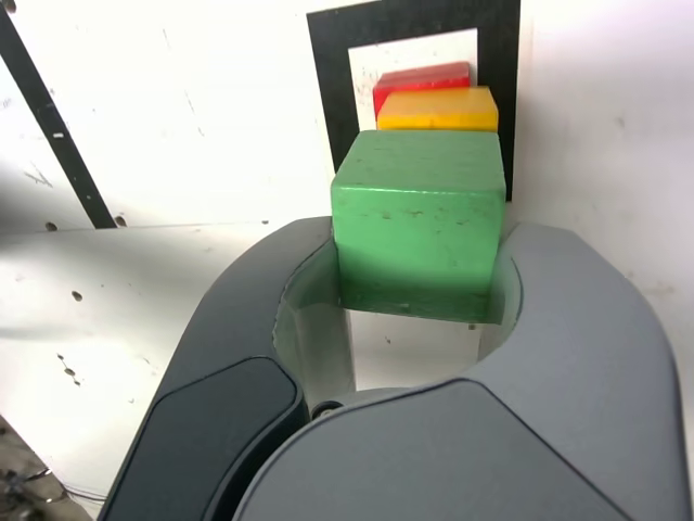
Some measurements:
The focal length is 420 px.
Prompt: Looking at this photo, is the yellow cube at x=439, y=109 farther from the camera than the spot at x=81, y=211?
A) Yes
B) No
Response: B)

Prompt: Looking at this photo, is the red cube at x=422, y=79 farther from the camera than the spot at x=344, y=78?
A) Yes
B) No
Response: B)

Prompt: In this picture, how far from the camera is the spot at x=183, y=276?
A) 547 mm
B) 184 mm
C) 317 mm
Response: C)

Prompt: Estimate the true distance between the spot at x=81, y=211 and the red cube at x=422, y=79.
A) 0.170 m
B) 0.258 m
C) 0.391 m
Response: B)

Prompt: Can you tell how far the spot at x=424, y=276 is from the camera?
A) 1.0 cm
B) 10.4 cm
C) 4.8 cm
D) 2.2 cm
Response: B)

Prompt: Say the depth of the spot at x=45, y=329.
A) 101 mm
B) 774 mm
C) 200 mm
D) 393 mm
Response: D)

